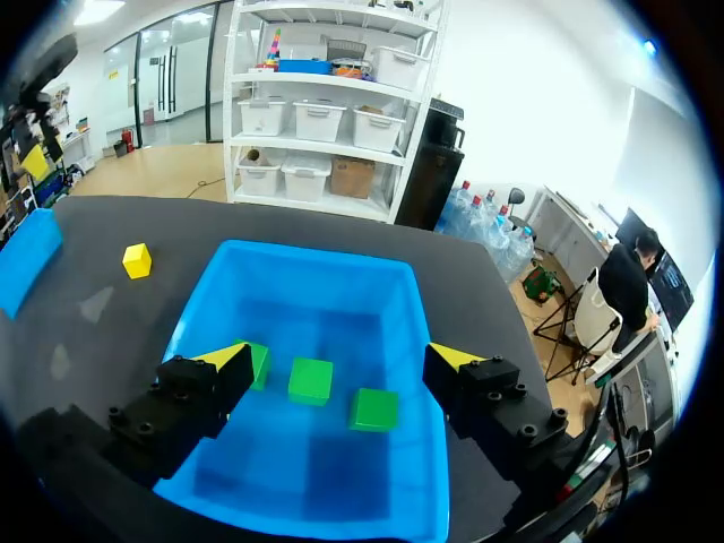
Q: Please tell me the depth of point [456, 336] as seen from the camera. Measure in millimetres.
A: Maybe 244 mm.
Q: Is it point [391, 300] or point [223, 161] that's closer to the camera?
A: The nearer one is point [391, 300].
Q: How distant is point [456, 336] from point [391, 300]? Measure in millimetres.
A: The distance is about 99 mm.
Q: Now determine: point [459, 427] or point [171, 140], which is farther from the camera?
A: Point [171, 140] is the more distant one.
Q: how far point [459, 427] from point [223, 161]
Measure in millimetres.
A: About 2826 mm.
Q: Identify whichever of point [463, 85] and point [460, 317] lies farther from the camera.
A: My answer is point [463, 85].
Q: I'm wondering how far point [171, 140] is from point [463, 85]. Measure in millimetres.
A: ~3766 mm
